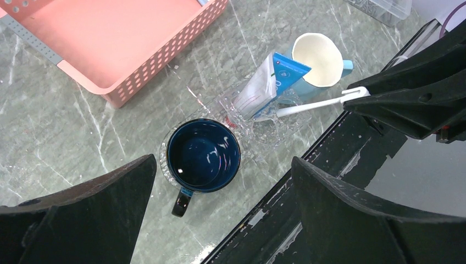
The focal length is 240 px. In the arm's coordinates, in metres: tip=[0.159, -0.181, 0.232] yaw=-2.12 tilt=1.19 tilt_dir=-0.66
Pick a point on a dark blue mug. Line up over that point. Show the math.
Dark blue mug: pixel (203, 146)
Where the gripper would land: (189, 184)
Gap right in the picture ≈ 0.015 m
Gap up in the picture ≈ 0.055 m
Picture right, in the arm's axes = (cos(yaw), sin(yaw)) = (cos(-2.12), sin(-2.12)) = (-0.522, -0.853)
Picture up, in the arm's axes = (-sin(yaw), cos(yaw)) = (0.853, -0.522)
Move = gap right × picture right + gap up × picture up = 0.015 × (-0.522, -0.853) + 0.055 × (0.853, -0.522) = (0.039, -0.042) m
Goal = tip + move = (0.159, -0.181) + (0.039, -0.042) = (0.198, -0.223) m
Length of the move = √(0.039² + (-0.042)²) = 0.057 m
Lined up before the move (within 0.02 m)? 0.057 ≥ 0.02, so no
